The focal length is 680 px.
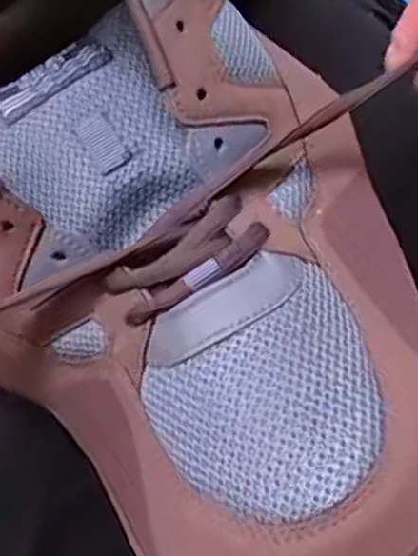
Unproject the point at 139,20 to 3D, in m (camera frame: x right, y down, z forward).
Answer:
(-0.021, -0.078, 0.198)

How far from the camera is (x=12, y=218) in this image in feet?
0.655

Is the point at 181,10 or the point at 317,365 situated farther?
the point at 181,10

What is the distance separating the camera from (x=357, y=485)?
17.0 centimetres

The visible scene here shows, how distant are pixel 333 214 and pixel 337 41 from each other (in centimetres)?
13.8

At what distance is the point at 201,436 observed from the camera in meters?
0.185

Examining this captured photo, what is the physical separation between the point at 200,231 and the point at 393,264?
0.228ft

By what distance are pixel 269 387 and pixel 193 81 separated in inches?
3.70

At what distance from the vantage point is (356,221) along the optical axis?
230 millimetres

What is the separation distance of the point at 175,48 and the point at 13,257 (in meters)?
0.081

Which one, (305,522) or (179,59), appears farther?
(179,59)

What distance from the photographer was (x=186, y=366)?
0.191 m

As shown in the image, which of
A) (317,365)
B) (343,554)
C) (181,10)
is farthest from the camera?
(181,10)

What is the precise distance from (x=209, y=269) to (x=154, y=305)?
0.062 ft

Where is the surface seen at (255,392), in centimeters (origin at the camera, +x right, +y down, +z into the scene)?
(1.2, 3.0, 18.5)

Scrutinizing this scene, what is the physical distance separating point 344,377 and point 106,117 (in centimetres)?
10.8

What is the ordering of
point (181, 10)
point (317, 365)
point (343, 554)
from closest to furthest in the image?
point (343, 554) < point (317, 365) < point (181, 10)

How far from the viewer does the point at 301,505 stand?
171mm

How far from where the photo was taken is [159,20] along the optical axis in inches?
7.91

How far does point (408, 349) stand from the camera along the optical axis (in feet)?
0.674

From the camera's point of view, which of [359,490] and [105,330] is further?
[105,330]

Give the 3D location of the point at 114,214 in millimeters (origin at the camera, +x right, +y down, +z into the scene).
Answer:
(-29, -20, 207)

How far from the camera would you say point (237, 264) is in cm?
19.5
